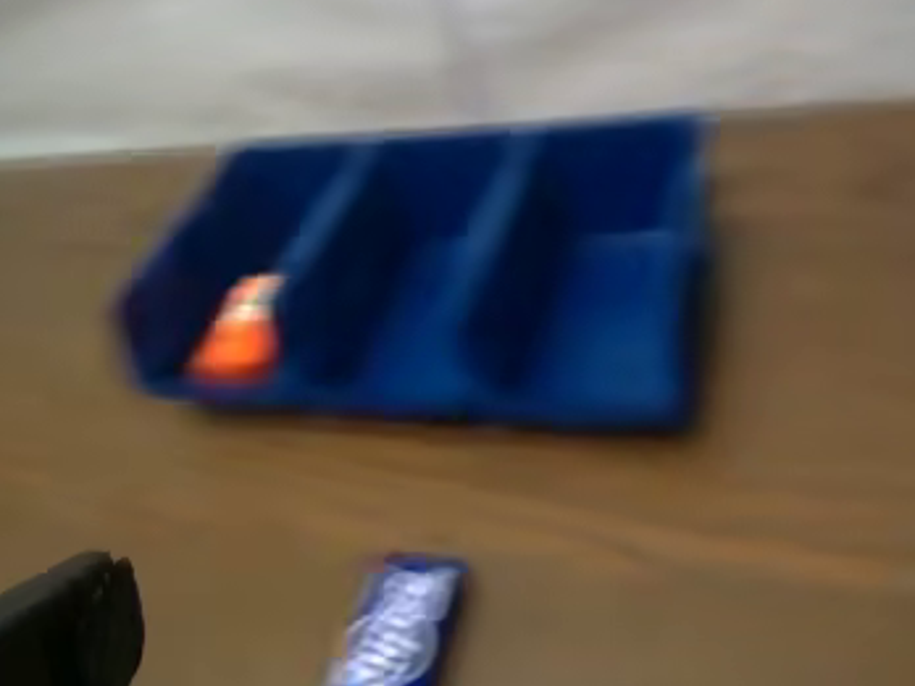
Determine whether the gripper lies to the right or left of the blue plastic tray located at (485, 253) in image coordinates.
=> right
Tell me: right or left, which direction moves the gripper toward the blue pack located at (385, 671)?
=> left
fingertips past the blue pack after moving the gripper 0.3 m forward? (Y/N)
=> Y
